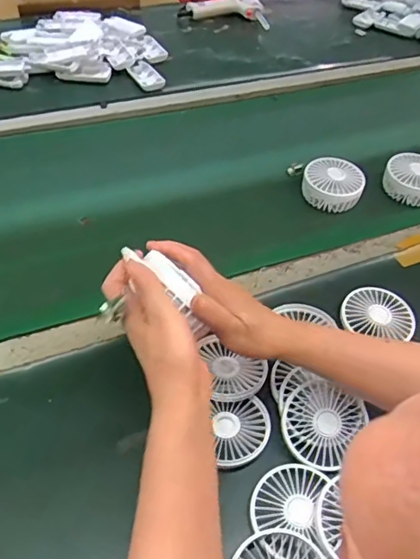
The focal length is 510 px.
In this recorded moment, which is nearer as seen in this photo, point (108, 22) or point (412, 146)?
point (412, 146)

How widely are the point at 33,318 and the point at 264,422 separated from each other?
335 millimetres

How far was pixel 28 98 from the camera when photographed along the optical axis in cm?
90.1

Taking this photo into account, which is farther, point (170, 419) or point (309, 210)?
point (309, 210)

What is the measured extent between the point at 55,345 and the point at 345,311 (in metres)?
0.339

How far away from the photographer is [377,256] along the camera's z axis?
2.242ft

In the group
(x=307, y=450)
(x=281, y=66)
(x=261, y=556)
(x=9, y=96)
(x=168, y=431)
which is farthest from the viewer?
(x=281, y=66)

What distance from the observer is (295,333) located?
1.495ft

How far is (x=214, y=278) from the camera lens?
1.533ft

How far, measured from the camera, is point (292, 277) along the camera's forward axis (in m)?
0.657

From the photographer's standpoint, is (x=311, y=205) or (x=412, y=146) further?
(x=412, y=146)

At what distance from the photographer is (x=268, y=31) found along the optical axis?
1.119 m

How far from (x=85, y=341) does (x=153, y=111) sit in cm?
50.2

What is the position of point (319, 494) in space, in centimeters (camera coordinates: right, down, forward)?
(10.3, 20.2, 47.7)

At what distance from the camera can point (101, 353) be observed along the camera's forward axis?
0.553 meters

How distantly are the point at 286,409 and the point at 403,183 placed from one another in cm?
41.3

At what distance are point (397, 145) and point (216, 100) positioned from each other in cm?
33.2

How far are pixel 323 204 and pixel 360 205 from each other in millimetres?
58

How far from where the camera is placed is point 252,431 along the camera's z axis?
1.706 feet

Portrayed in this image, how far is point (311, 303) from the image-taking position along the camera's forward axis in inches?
24.20

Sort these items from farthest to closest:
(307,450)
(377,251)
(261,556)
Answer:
(377,251)
(307,450)
(261,556)

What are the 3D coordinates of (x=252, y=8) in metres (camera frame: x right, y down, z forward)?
(0.098, -0.620, 1.170)

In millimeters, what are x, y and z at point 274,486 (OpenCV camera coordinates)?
(61, 197, 485)
